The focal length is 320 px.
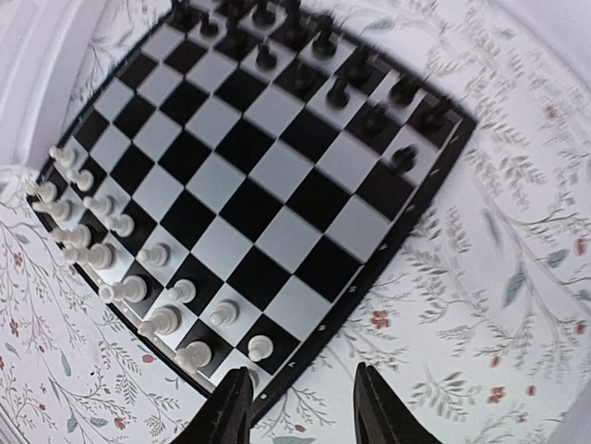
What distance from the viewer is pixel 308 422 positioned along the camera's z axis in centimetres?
20.0

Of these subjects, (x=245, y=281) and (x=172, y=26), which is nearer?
(x=245, y=281)

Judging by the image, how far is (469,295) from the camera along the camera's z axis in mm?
205

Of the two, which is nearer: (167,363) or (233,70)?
(167,363)

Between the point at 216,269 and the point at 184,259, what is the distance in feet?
0.079

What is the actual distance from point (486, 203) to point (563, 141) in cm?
12.0

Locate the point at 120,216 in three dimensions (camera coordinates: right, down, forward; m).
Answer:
(-0.126, -0.002, 0.202)

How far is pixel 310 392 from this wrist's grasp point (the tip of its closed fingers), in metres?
0.131

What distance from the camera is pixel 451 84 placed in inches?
8.82

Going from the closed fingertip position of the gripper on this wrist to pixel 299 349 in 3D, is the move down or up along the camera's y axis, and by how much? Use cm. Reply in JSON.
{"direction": "down", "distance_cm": 3.1}

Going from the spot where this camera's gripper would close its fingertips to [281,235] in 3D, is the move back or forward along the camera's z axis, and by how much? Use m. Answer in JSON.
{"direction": "forward", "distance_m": 0.107}

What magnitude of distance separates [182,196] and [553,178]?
0.304m

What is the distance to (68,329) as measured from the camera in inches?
8.57

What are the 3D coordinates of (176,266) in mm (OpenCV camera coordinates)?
(-81, 32, 202)

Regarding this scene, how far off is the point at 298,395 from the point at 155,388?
114mm

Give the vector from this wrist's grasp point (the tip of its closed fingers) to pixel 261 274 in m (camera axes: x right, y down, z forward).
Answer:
(-0.024, -0.018, 0.105)

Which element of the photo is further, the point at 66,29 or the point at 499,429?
the point at 66,29

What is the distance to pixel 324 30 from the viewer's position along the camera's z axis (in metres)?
0.214

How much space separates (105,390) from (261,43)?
315mm

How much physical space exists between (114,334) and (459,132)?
0.308 metres

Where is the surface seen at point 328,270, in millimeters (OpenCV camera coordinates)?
(20, 32, 197)

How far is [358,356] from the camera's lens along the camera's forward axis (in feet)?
0.671

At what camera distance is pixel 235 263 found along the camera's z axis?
20.0 cm

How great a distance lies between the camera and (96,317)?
0.714 ft

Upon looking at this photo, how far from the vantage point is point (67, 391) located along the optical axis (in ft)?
0.692
